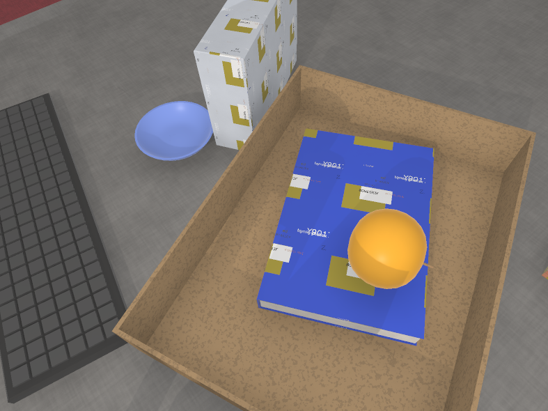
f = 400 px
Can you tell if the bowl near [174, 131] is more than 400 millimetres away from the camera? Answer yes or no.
Yes
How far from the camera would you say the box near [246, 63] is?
It's 435 millimetres away.
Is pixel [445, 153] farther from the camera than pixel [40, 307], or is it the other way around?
Pixel [445, 153], it's more distant.
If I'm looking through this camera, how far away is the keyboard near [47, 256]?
Looks like 463 millimetres.
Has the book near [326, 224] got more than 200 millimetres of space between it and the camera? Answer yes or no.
Yes
